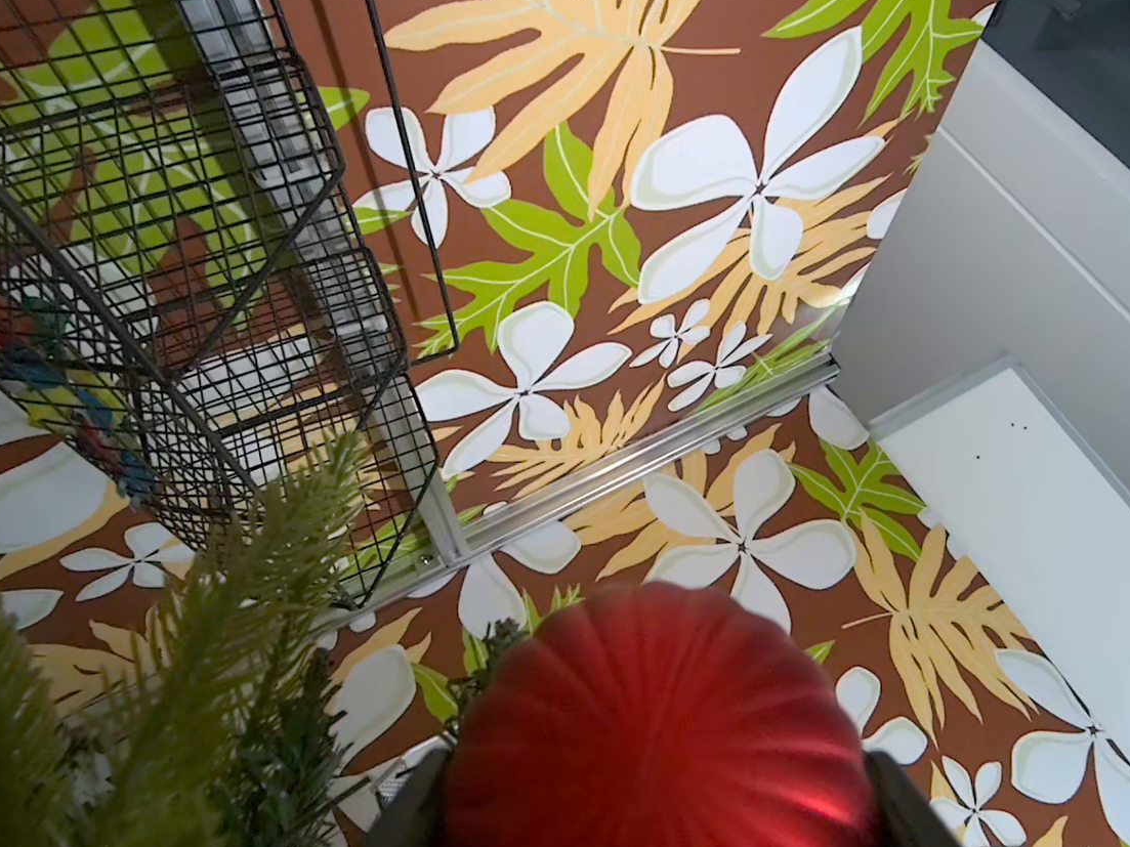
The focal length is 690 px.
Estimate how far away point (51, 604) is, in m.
0.545
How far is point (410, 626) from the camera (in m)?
0.773
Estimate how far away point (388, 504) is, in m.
0.680
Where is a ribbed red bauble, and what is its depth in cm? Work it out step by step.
Location: (657, 817)
Edge pixels: (446, 805), (875, 805)
Apparent span = 875 - 446 = 429 px
Real span ≈ 4.7 cm
Distance = focal length × real span / apparent span = 690 × 4.7 / 429 = 7.6 cm
